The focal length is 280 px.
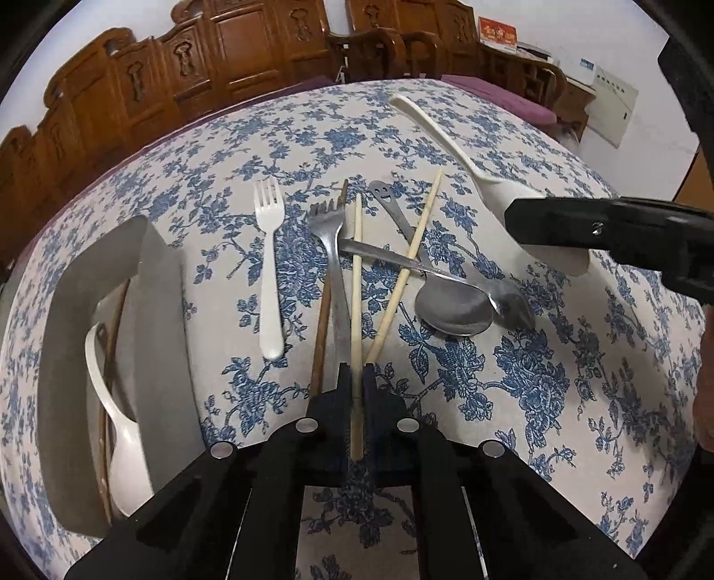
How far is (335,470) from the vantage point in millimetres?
67

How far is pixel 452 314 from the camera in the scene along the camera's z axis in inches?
5.48

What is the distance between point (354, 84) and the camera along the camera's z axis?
442mm

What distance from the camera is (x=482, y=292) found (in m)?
0.146

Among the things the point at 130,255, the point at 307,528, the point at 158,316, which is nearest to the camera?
the point at 307,528

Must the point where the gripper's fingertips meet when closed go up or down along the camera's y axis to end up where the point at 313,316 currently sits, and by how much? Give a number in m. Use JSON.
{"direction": "up", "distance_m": 0.027}

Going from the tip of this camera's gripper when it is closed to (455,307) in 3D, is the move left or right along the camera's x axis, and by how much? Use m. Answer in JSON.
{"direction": "right", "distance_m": 0.053}

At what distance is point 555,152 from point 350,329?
416mm

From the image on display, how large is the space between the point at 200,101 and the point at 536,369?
1249 mm

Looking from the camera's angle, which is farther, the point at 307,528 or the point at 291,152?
the point at 291,152

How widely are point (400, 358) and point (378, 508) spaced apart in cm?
8.0

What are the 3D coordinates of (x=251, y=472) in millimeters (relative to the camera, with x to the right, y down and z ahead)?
(-32, 52, 68)

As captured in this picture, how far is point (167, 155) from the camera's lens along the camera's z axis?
0.331 m

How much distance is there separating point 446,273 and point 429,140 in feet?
0.673

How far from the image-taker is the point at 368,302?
164 millimetres

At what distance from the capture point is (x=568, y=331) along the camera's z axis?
14.5 cm

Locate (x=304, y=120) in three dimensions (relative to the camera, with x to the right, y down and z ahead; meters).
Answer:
(-0.075, -0.263, 0.327)

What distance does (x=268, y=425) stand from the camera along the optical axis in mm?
127

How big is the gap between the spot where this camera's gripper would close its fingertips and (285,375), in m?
0.040

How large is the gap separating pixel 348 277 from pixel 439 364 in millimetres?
78

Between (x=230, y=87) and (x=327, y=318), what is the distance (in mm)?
1138

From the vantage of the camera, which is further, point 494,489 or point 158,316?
point 158,316

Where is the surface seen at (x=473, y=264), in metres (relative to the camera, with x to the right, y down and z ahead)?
(0.081, -0.027, 0.176)

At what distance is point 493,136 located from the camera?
29.5cm

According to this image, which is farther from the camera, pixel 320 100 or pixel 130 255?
pixel 320 100

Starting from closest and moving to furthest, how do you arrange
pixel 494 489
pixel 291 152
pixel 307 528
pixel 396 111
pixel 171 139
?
pixel 494 489 → pixel 307 528 → pixel 291 152 → pixel 396 111 → pixel 171 139

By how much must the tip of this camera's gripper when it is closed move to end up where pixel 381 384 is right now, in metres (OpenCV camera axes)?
(0.013, 0.007, 0.008)
